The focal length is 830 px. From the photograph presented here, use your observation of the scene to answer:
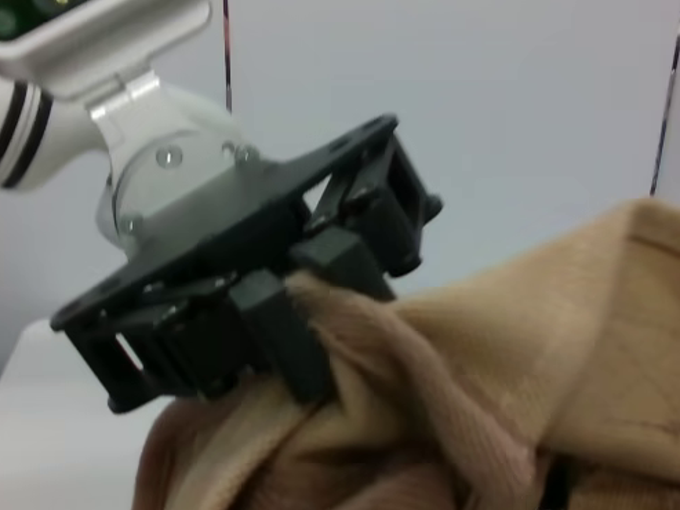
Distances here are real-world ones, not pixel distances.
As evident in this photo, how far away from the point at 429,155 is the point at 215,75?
211 mm

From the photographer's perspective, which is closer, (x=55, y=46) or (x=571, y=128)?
(x=55, y=46)

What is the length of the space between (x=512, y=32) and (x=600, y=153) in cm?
15.3

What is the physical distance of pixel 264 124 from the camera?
75.5cm

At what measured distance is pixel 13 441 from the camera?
609 millimetres

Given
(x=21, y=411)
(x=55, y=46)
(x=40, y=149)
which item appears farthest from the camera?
(x=21, y=411)

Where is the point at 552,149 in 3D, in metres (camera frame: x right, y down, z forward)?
(0.204, -0.101, 0.806)

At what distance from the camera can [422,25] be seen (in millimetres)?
742

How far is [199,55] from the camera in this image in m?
0.723

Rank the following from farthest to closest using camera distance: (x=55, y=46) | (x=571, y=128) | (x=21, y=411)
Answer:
(x=571, y=128), (x=21, y=411), (x=55, y=46)

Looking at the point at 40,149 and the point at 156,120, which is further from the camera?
the point at 40,149

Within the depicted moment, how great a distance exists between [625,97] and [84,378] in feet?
1.807

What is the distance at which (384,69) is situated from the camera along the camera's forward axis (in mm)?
752

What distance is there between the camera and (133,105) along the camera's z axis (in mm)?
312

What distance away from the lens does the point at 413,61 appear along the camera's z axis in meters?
0.753

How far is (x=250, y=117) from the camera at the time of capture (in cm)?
75.1

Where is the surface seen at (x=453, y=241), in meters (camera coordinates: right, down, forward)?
(0.112, -0.013, 0.829)

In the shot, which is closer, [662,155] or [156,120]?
[156,120]

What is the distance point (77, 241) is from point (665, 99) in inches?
22.14

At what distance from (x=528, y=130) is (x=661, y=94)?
130 millimetres

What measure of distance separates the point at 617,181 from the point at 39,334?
1.856 feet

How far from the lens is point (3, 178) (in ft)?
1.423

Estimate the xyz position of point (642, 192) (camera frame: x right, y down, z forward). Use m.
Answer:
(0.301, -0.062, 0.838)
